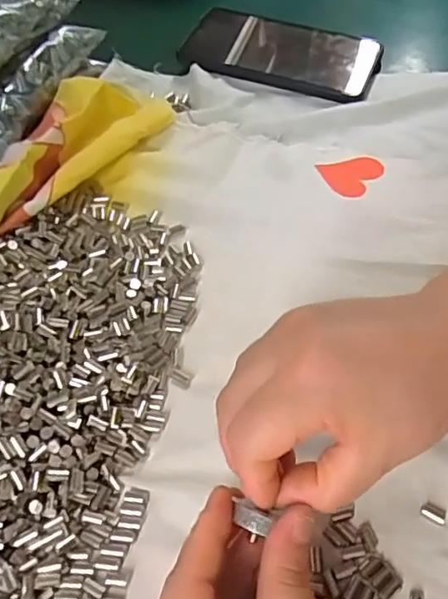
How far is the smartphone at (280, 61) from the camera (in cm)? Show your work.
Edges: (189, 35), (376, 74)
Physical size parallel to the image plane ≈ 16.3 cm
Apparent size = √((376 − 189)² + (74 − 35)²) = 191 px
Focal length ≈ 570 px
Distance = focal length × physical size ÷ apparent size = 570 × 16.3 ÷ 191 = 48.6 cm
